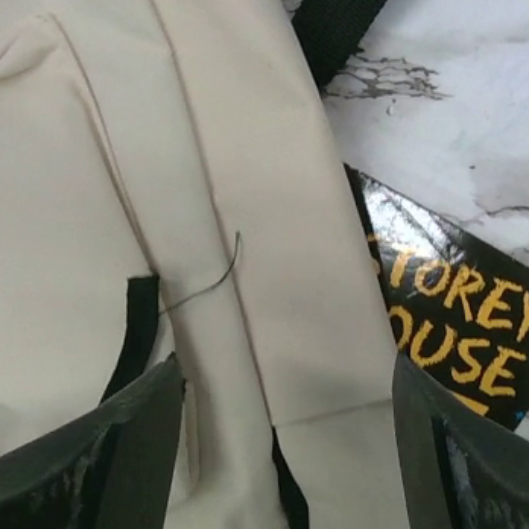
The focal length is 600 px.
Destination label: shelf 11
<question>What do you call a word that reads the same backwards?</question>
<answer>A palindrome</answer>
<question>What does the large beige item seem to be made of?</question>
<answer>Woven fabric</answer>
<question>How far does the TCP still need to travel forward to reach the level of the point at pixel x=278, y=236 (centimeters)? Just the number.</question>
<answer>5.9</answer>
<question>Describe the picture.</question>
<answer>A beige fabric item with black straps lies on a white marbled surface, next to a dark cover with yellow lettering, with two dark gripper fingers at the bottom.</answer>
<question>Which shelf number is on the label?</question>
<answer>The label says shelf 11.</answer>
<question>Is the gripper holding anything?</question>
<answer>No, nothing appears to be gripped between its fingers.</answer>
